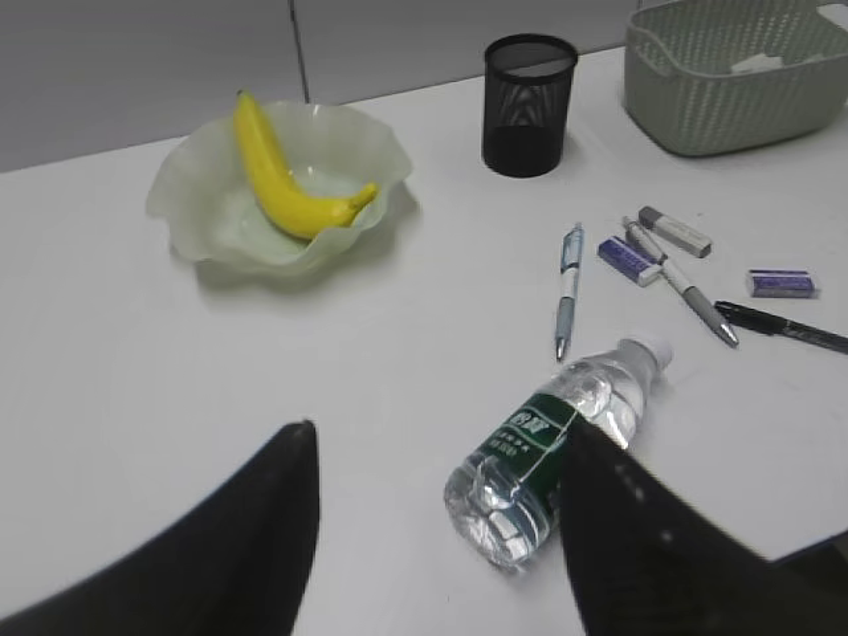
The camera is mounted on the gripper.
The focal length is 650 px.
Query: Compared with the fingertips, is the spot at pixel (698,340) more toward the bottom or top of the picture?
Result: Top.
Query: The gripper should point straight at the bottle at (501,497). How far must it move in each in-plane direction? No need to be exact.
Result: Right 36 mm, down 148 mm.
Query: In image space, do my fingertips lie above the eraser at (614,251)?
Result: No.
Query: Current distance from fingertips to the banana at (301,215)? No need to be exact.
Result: 441 mm.
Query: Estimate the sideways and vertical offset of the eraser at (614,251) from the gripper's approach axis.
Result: Right 146 mm, down 83 mm.
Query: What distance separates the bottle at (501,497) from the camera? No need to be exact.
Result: 340 mm.
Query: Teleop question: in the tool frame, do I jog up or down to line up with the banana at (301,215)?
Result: Down.
